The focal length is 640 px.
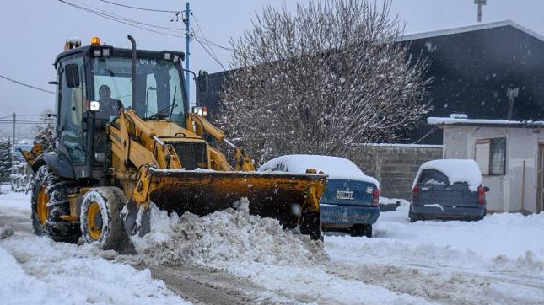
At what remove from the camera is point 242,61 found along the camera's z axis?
20264mm

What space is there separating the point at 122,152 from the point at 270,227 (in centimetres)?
226

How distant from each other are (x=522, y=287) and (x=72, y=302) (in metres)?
4.20

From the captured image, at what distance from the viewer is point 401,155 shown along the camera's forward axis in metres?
22.7

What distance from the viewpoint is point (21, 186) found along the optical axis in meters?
48.3

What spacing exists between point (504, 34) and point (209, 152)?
2212 centimetres

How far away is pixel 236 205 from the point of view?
7.83 meters

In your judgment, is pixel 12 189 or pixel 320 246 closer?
pixel 320 246

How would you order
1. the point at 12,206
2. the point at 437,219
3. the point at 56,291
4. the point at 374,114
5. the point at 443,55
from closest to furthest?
the point at 56,291
the point at 437,219
the point at 374,114
the point at 12,206
the point at 443,55

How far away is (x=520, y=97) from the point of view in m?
27.2

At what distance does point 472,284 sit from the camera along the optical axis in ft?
20.6

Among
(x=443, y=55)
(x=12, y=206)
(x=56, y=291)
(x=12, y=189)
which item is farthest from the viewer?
(x=12, y=189)

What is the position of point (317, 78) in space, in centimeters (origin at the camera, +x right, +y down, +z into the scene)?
(125, -202, 1766)

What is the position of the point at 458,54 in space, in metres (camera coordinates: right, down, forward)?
(7.58, -3.99, 26.32)

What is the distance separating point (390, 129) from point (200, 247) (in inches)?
665

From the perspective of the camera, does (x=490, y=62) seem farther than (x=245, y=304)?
Yes

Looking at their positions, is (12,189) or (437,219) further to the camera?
(12,189)

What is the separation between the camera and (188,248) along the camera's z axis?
7.12 m

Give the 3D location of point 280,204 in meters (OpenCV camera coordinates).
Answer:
(0.11, 0.66, 8.24)

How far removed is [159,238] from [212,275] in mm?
957

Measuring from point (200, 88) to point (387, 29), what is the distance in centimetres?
1117

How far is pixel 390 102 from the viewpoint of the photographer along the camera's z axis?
761 inches

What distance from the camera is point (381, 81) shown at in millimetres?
18539
